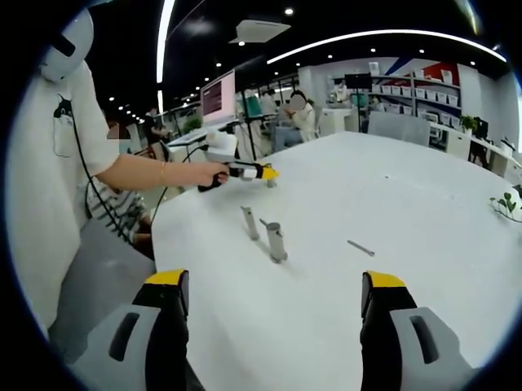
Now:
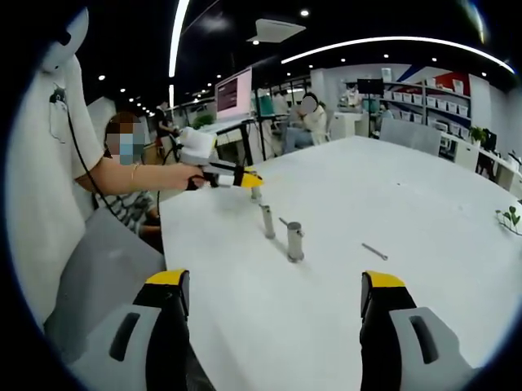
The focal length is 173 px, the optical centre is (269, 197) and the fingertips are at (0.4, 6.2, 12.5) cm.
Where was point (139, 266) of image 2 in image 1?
[132, 274]
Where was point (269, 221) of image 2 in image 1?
[252, 222]
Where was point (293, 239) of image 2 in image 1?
[273, 239]
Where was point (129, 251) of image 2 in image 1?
[123, 259]
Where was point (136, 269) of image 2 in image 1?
[130, 276]
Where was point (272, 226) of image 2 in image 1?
[255, 228]
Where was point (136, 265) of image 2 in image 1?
[131, 273]
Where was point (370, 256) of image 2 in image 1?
[356, 253]
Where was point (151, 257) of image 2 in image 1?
[143, 264]
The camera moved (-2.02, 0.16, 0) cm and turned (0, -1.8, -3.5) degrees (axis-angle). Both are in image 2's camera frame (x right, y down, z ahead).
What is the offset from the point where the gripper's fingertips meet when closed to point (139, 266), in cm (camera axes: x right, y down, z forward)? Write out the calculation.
Same point in image 1: (132, 274)
Lens distortion: too large to triangulate
Depth ≈ 21.2 cm
Right of the camera ≈ -22.1 cm
Down from the camera ≈ 11.7 cm
Offset = (right, down, depth) − fingertips = (-22.1, 11.7, 21.2) − (0.4, 6.2, 12.5) = (-22.5, 5.5, 8.7) cm
Between the fingers? no
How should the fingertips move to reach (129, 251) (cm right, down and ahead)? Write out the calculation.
Same point in image 1: (123, 259)
Lens distortion: too large to triangulate
Depth ≈ 21.2 cm
Right of the camera ≈ -24.1 cm
Down from the camera ≈ 9.2 cm
Offset = (right, down, depth) − fingertips = (-24.1, 9.2, 21.2) − (0.4, 6.2, 12.5) = (-24.5, 3.0, 8.7) cm
Between the fingers? no
